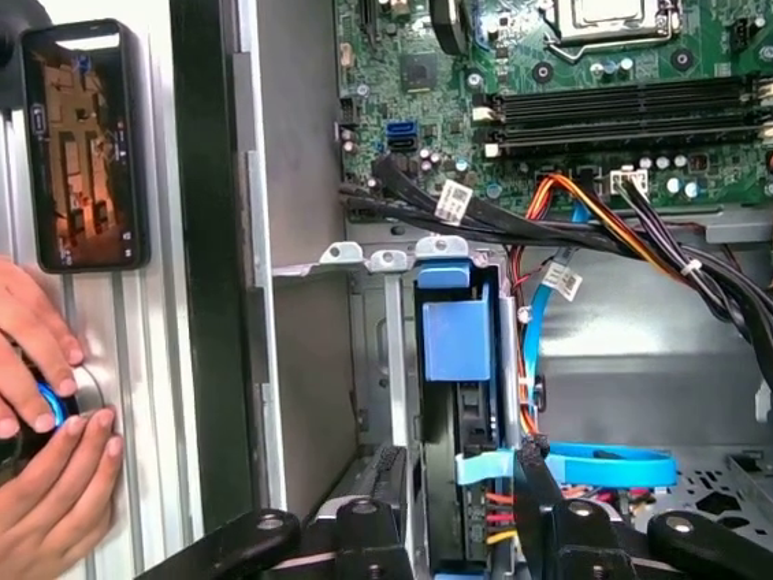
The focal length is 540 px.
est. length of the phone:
17 centimeters.
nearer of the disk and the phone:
The disk.
